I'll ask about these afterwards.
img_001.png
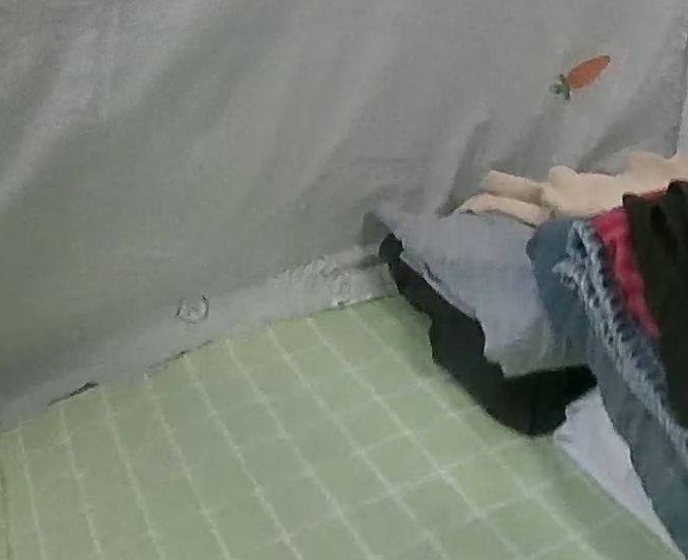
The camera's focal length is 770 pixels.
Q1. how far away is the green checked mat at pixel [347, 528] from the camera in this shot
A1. 46.5 cm

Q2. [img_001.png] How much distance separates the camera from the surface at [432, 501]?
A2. 47.9 cm

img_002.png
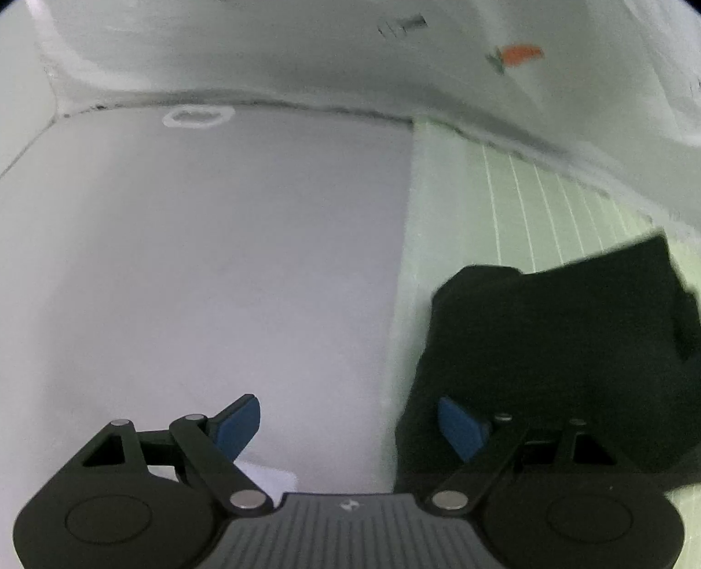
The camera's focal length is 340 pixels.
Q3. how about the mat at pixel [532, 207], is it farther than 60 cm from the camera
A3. No

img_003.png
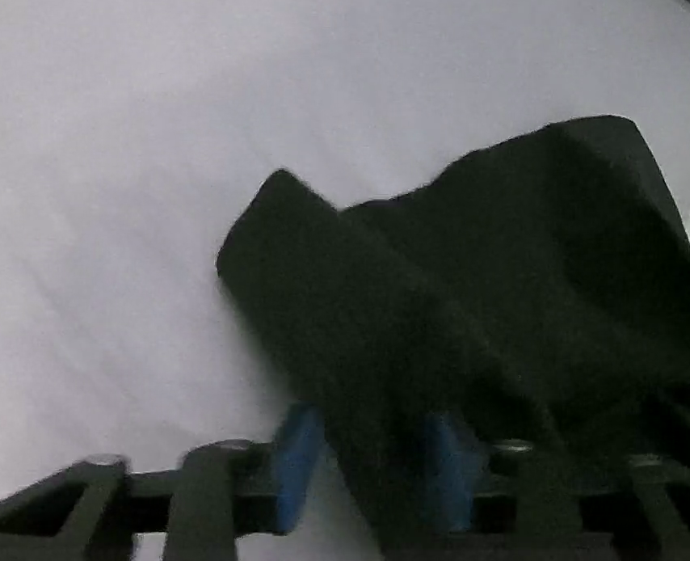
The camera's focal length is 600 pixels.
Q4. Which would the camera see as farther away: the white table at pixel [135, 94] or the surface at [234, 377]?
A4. The white table at pixel [135, 94]

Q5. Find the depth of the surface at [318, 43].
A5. 32.7 cm

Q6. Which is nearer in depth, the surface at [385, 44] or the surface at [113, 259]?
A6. The surface at [113, 259]

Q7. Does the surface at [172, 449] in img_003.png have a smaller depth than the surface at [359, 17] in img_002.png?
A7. Yes

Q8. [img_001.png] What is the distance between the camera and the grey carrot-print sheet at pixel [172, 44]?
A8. 55.4 cm

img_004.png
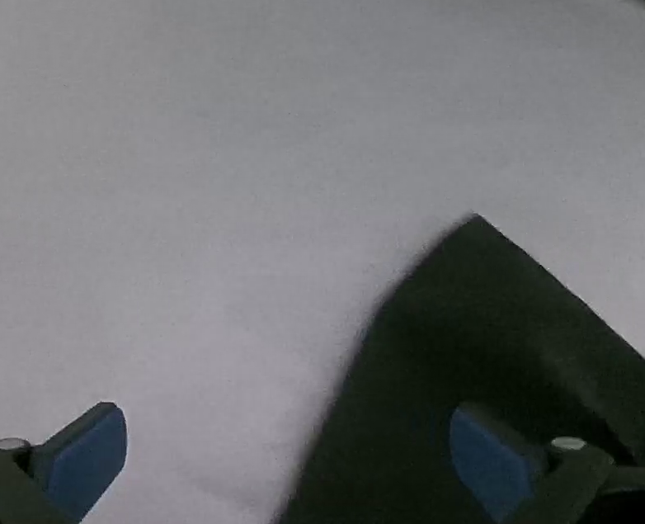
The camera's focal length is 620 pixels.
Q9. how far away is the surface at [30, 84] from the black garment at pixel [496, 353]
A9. 26.7 cm

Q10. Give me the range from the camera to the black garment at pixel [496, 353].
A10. 23.5 cm

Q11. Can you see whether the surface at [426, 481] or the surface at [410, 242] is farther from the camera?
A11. The surface at [410, 242]

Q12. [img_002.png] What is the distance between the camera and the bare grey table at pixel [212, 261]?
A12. 25.9 cm

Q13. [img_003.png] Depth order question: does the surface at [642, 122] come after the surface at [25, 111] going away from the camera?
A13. Yes

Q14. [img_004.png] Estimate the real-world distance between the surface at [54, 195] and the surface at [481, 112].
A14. 21.0 cm

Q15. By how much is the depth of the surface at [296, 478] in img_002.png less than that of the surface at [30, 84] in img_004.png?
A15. 12.0 cm

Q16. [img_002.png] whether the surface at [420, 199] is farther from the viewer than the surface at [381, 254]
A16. Yes

